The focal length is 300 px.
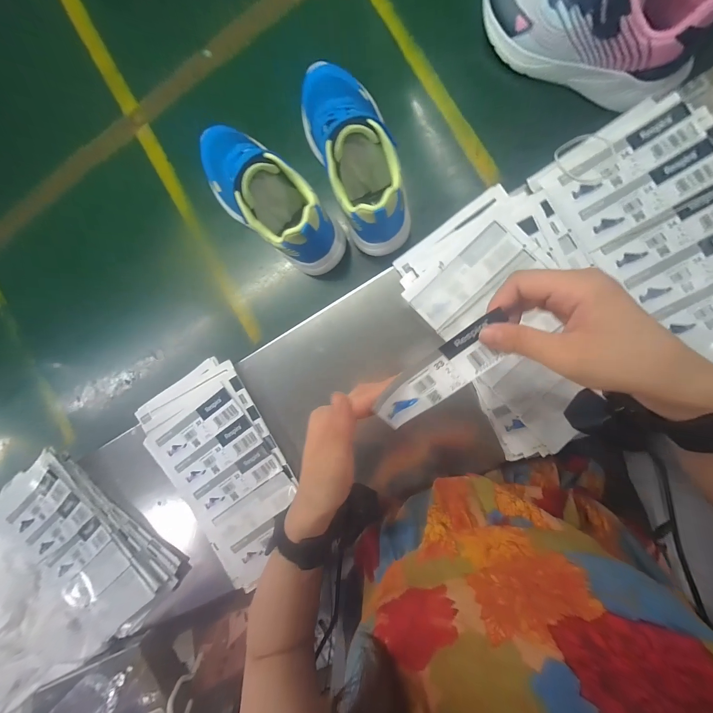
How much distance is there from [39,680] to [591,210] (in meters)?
0.96

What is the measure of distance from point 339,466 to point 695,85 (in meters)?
0.52

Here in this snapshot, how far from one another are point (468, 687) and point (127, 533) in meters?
0.46

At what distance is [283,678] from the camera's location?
0.970 feet

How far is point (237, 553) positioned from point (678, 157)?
66.9 cm

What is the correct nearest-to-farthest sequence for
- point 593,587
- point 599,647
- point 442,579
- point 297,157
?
point 599,647 < point 593,587 < point 442,579 < point 297,157

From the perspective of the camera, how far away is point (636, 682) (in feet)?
0.49

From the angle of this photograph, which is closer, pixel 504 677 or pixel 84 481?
pixel 504 677

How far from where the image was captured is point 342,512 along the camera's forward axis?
0.30 meters

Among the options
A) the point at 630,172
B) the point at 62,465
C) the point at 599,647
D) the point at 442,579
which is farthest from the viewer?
the point at 62,465

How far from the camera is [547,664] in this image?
16.7 centimetres

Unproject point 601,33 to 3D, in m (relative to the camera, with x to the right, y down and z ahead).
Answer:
(0.239, -0.314, 0.294)

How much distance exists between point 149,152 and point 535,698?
2.170ft

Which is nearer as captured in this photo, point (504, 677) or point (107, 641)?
point (504, 677)

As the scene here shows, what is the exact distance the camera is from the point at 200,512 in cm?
40.5

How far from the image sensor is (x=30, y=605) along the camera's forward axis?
438mm

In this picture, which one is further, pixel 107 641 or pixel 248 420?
pixel 107 641

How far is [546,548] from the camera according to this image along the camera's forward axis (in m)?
0.23

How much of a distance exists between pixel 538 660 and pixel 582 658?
0.074ft

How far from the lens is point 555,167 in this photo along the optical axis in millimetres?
324

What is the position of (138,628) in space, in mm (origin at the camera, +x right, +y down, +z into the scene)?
(-318, 396, 440)

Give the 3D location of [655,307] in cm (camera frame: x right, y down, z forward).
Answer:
(30.8, -5.0, 31.1)

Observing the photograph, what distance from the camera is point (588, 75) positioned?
0.33 meters
